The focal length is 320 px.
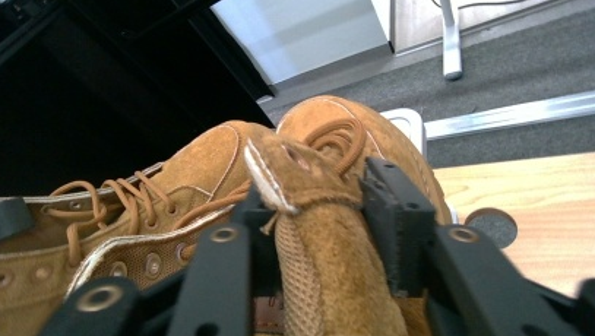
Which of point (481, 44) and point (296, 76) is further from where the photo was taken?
point (296, 76)

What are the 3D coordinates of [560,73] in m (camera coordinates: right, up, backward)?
(0.903, 0.324, -1.079)

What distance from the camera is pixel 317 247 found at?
77 mm

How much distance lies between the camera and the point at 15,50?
100.3cm

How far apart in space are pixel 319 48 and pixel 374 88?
15.36 inches

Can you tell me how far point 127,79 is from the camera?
128.9cm

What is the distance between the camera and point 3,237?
19.4 cm

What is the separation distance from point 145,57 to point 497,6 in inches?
61.52

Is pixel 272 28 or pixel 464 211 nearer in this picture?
pixel 464 211

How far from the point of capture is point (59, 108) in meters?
1.110

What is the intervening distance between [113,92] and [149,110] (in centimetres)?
15.5

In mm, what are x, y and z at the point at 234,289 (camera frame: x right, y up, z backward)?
(-12, -23, -60)

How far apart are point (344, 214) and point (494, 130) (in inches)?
47.59

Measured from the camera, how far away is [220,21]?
1.643 meters

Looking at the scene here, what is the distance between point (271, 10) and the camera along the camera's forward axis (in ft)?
5.107

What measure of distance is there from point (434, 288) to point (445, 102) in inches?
53.05

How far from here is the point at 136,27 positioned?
1.229 metres

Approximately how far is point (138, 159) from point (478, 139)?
1.327 meters

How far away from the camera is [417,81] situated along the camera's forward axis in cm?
141.5

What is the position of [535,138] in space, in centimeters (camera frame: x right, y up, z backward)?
(75.4, 9.5, -99.7)

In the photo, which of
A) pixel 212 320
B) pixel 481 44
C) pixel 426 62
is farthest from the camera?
pixel 426 62

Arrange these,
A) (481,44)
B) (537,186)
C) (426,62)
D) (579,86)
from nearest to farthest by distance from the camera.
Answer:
(537,186)
(579,86)
(481,44)
(426,62)

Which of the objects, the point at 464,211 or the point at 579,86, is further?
the point at 579,86
